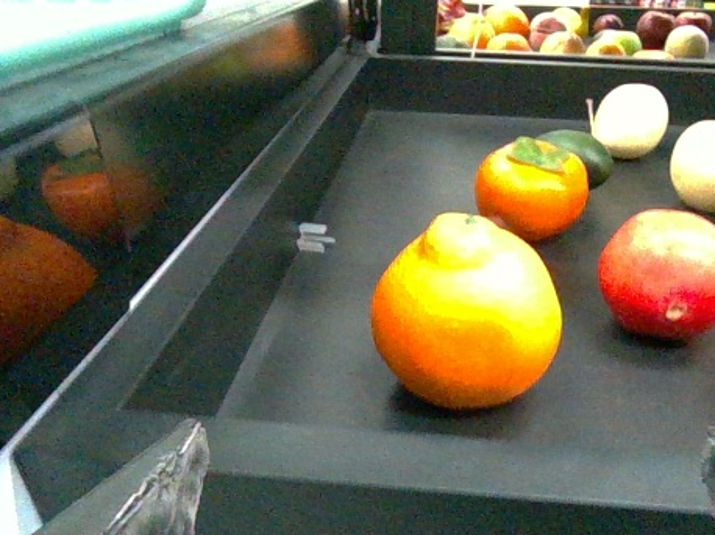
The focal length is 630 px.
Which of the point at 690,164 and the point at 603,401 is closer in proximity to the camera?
the point at 603,401

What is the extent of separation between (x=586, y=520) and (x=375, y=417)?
14.0cm

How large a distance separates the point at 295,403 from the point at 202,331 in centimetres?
6.2

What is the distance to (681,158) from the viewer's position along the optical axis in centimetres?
52.3

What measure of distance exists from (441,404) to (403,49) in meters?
0.952

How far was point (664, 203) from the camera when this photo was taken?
57.2 cm

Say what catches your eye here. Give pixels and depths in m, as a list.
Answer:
- shelf (355, 233): 0.520 m
- large orange (467, 311): 0.267 m

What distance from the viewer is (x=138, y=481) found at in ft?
0.267

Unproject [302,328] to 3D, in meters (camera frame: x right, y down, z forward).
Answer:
(-0.034, 0.038, 0.384)

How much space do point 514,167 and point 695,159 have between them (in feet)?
0.552

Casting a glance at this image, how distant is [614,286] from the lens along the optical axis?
0.346 metres

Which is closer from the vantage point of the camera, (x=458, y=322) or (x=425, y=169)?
(x=458, y=322)

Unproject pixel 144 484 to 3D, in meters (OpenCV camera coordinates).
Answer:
(-0.028, 0.029, 0.082)

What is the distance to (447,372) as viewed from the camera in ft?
0.909

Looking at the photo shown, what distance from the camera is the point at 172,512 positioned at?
0.087 m

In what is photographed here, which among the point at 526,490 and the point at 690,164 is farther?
the point at 690,164

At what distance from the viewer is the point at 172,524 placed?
3.44 inches

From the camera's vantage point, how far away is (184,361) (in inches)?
10.60
